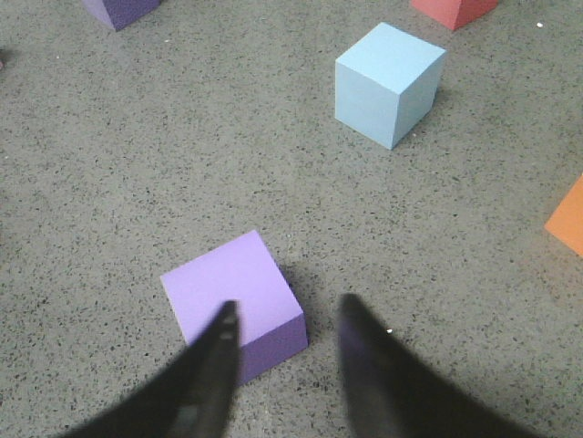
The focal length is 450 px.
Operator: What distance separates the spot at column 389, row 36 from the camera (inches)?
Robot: Roughly 14.0in from the viewpoint.
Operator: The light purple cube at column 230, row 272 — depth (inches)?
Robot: That's 10.0in.
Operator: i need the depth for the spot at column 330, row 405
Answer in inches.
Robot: 10.5in or so.
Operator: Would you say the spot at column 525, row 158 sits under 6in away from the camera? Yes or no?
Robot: No.
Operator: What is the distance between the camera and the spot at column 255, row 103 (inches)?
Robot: 16.1in or so.
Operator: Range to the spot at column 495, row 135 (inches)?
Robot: It's roughly 14.5in from the lens.
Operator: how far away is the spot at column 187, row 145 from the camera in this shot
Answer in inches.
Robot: I'd estimate 15.3in.
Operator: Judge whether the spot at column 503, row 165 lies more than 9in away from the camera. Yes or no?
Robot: Yes.
